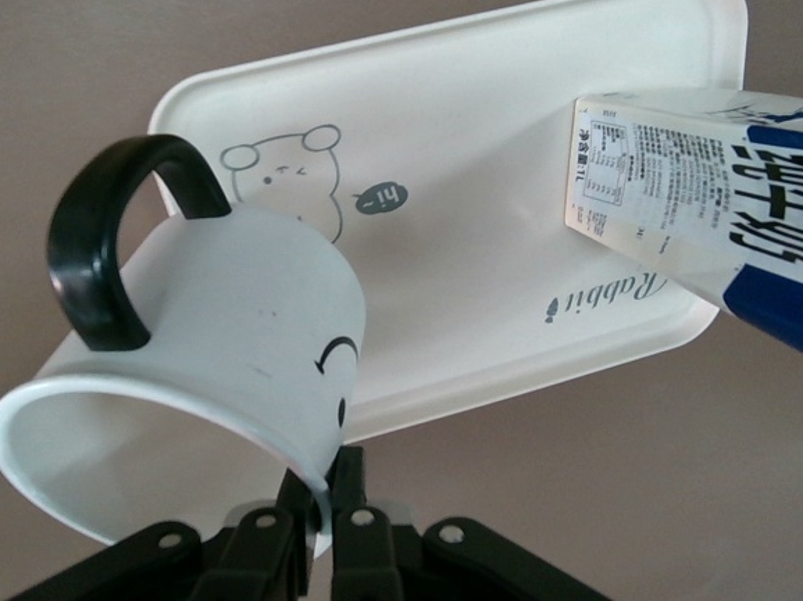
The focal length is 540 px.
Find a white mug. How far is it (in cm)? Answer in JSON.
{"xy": [199, 379], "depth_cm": 11.1}
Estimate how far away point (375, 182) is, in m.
0.280
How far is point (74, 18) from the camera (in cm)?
23.1
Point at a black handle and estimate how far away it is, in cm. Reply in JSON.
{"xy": [82, 246], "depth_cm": 10.1}
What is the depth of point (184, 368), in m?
0.112
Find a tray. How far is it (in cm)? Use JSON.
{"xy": [416, 143], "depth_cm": 27.6}
